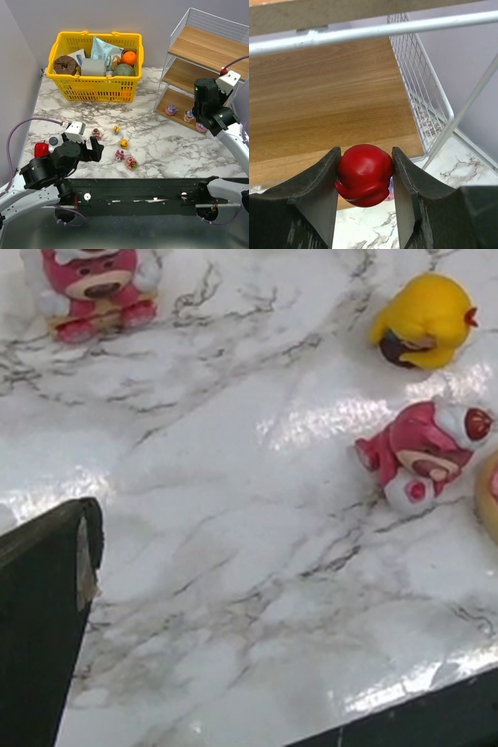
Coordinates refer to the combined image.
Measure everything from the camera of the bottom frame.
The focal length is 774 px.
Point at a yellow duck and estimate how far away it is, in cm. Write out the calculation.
Location: (426, 318)
Opposite edges: (395, 295), (456, 355)
Span in pixels = √((456 - 395)² + (355 - 295)²) = 86 px
Actual span ≈ 3.7 cm
Distance from the camera = focal length · actual span / span in pixels = 774 · 3.7 / 86 = 33.3 cm
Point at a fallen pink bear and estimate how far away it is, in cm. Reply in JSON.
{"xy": [422, 450], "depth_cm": 32.4}
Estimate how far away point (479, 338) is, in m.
0.40
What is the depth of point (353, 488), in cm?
36.0
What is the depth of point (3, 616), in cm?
10.9
